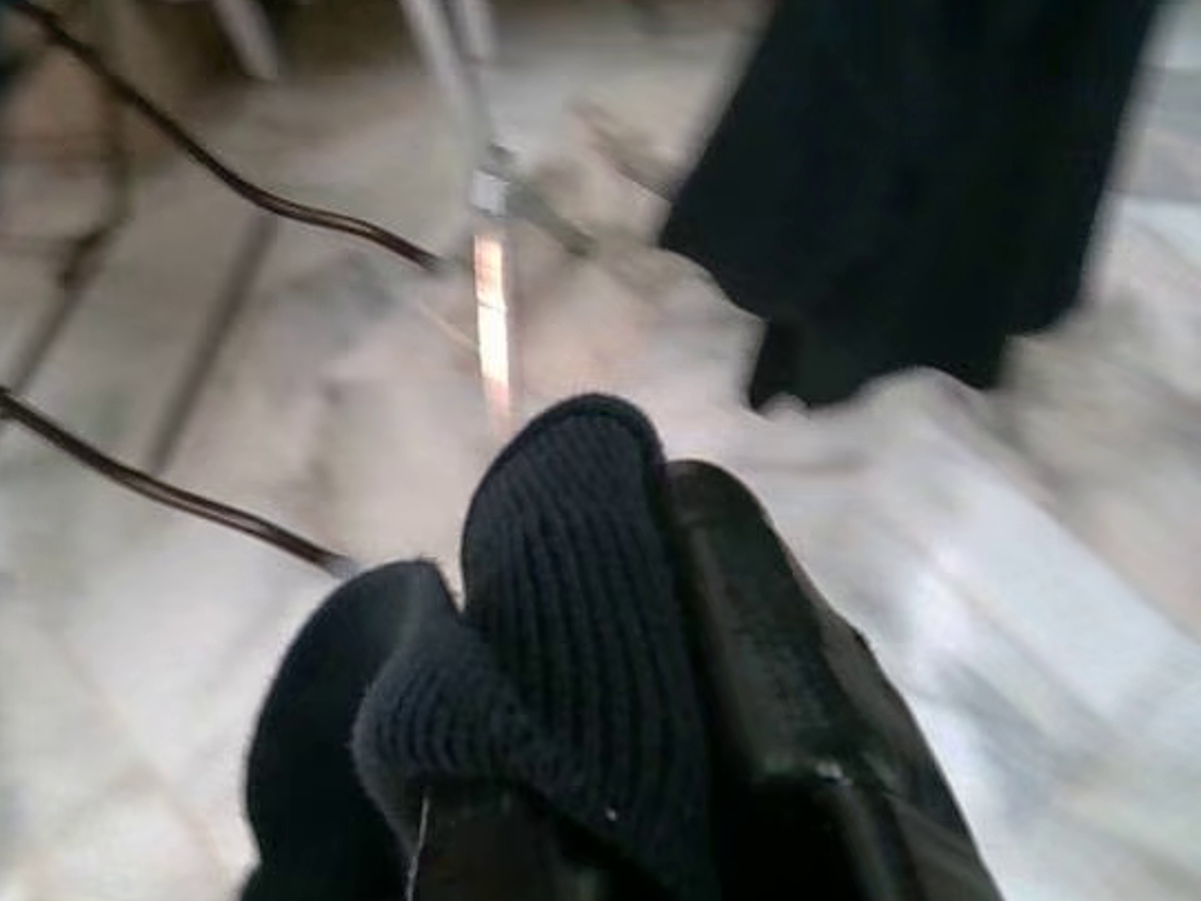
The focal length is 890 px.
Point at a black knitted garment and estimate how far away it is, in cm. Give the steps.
Location: (558, 693)
Edges: (361, 713), (690, 664)
Apparent size = √((690 − 361)² + (713 − 664)²) = 333 px
True size ≈ 2.4 cm
Distance = focal length × true size ÷ apparent size = 890 × 2.4 ÷ 333 = 6.4 cm
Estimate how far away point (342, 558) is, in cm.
92.4
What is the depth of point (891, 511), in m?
0.86
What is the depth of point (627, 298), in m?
1.04
